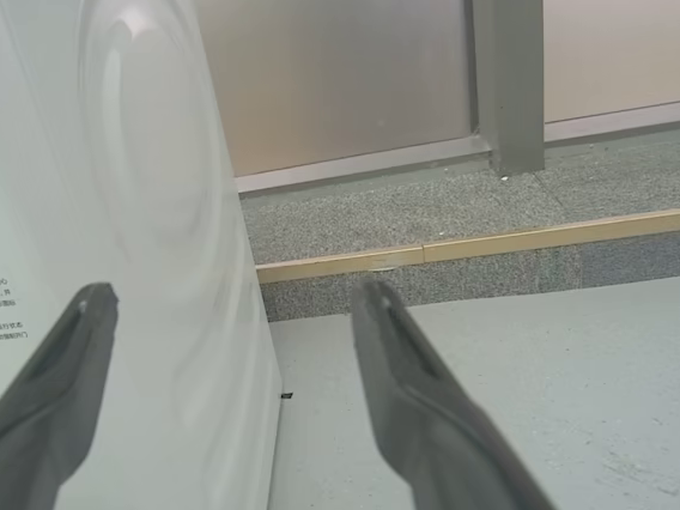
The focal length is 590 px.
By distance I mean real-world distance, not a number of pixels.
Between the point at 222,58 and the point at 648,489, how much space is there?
3.180ft

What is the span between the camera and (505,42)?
1088 millimetres

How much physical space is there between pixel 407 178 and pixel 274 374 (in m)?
0.52

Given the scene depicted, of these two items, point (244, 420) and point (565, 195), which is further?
point (565, 195)

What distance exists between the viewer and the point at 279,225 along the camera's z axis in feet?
3.75

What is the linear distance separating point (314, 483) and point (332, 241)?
1.457 ft

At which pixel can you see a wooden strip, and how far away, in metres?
(611,226), 1.019 metres

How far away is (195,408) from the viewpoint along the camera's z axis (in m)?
0.50

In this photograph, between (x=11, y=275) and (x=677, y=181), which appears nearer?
(x=11, y=275)

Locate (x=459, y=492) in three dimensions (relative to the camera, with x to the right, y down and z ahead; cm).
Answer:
(1.4, 2.9, 7.7)

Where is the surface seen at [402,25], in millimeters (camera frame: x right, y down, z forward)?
(121, -449, 1161)

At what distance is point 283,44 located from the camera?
1160 millimetres

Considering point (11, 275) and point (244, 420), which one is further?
point (244, 420)

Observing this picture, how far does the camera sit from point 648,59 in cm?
120.8

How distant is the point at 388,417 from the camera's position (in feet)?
0.30

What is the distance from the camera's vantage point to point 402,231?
1080mm

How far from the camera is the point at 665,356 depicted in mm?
890

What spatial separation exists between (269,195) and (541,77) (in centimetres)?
56.3
